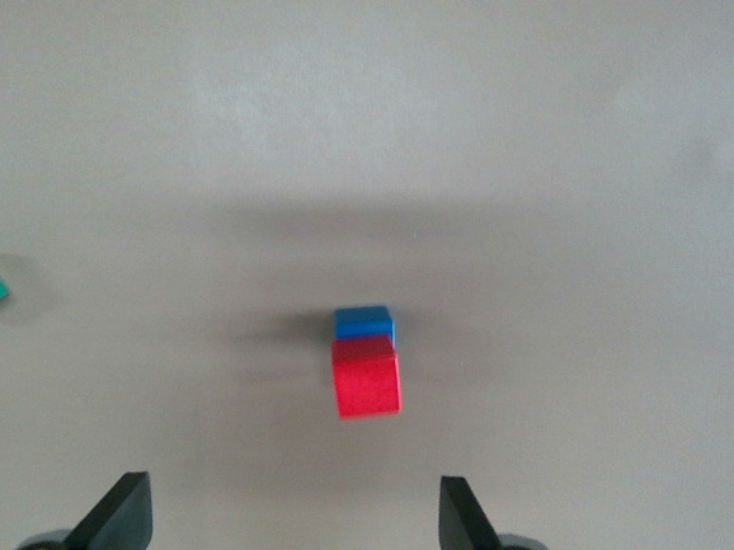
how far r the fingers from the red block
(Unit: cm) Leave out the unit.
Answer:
21.0
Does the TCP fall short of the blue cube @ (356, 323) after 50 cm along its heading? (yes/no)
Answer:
no
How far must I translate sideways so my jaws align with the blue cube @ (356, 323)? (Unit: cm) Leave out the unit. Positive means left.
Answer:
-3.3
